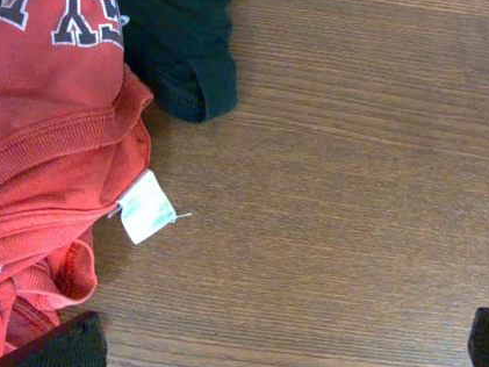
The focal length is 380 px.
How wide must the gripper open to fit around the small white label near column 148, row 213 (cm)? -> 3.0 centimeters
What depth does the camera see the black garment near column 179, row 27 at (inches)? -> 9.3 inches
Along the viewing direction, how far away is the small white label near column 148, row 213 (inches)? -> 9.5 inches
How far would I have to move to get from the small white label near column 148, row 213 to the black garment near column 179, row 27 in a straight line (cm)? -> 11.9 centimeters
